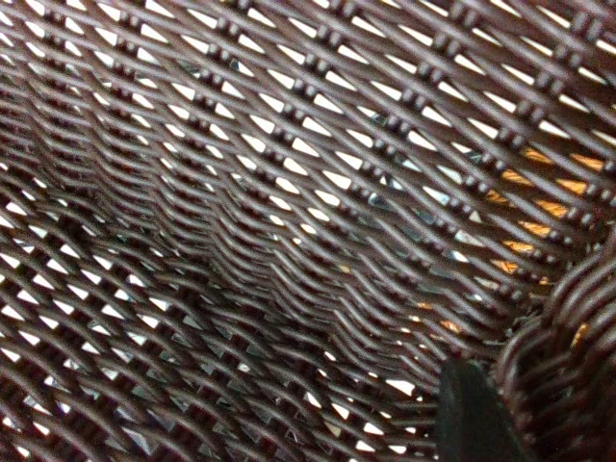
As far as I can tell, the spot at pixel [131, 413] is 0.179 meters from the camera.
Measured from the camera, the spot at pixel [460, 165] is 0.151 meters away.
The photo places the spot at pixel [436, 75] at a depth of 0.146 meters.
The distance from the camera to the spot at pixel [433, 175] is 0.154 meters.
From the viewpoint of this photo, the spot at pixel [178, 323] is 0.203 meters away.
